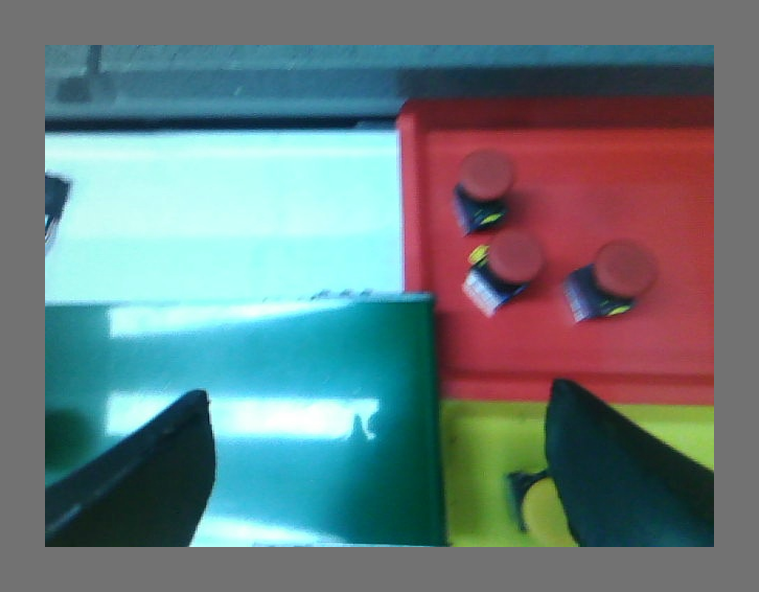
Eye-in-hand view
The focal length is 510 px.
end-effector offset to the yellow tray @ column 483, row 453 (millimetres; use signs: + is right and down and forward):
(73, 169, 200)
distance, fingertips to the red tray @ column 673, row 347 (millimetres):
337
